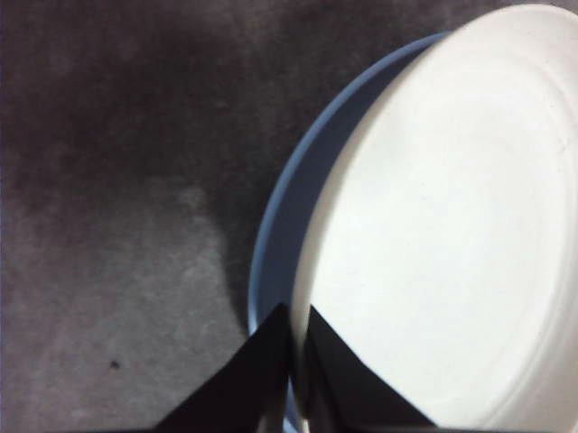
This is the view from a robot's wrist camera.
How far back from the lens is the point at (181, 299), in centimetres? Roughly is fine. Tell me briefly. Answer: 16 cm from the camera.
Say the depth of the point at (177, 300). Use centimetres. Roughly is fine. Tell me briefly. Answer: That's 16 cm.
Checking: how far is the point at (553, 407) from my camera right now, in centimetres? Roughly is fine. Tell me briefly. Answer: Maybe 21 cm.
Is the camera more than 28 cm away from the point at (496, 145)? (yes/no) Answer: No
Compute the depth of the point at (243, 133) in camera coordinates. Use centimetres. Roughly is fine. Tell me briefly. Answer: I'd say 16 cm.
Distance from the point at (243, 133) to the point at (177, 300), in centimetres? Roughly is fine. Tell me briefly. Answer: Around 7 cm, point to point.
